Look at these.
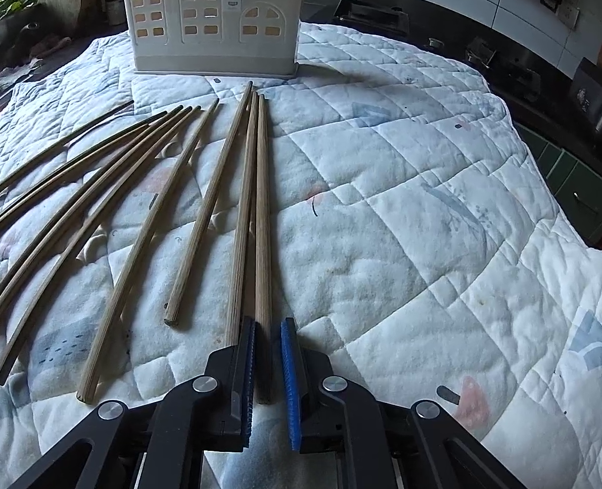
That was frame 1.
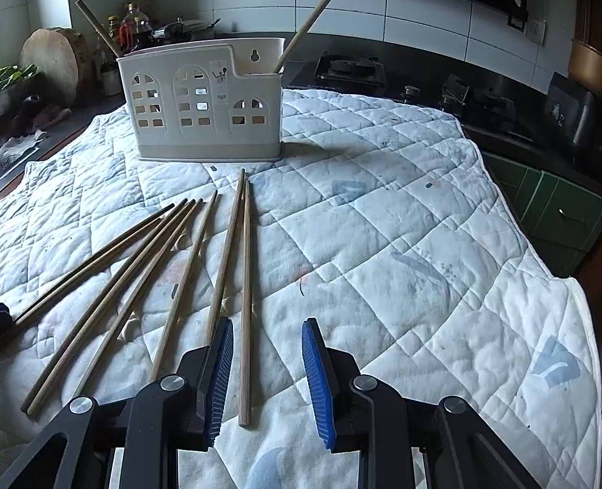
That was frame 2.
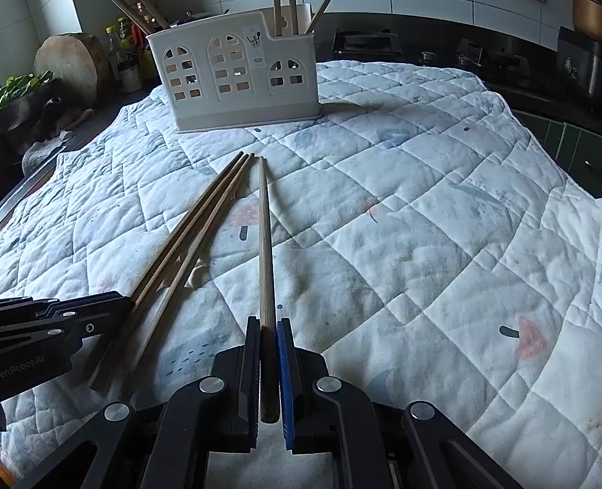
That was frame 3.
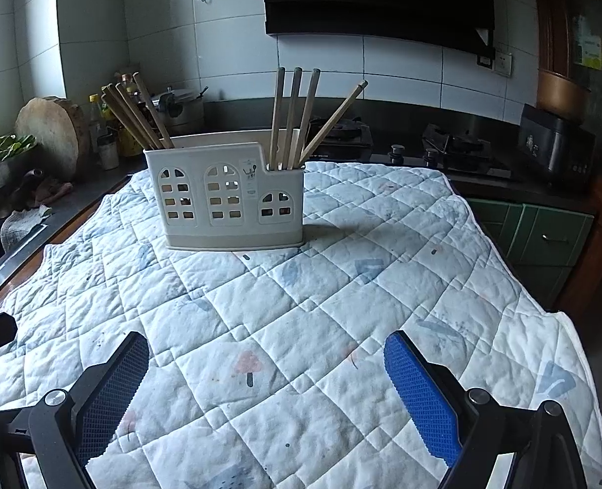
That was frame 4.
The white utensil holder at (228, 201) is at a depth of 36.0 cm.
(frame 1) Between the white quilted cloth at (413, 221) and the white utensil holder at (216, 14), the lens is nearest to the white quilted cloth.
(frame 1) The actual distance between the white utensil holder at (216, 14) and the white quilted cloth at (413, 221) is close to 25.9 cm.
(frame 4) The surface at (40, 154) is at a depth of 63.7 cm.
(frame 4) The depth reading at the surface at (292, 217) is 38.6 cm.
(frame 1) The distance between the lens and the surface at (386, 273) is 15.3 cm.
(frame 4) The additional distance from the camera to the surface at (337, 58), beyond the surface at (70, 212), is 45.5 cm.
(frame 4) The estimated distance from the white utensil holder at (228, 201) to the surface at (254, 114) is 90.4 cm.
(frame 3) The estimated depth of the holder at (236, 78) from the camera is 30.7 cm.
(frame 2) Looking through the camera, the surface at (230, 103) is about 30.2 cm away.
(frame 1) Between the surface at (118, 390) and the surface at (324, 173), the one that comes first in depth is the surface at (118, 390).
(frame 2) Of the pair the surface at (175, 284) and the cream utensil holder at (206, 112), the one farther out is the cream utensil holder at (206, 112).
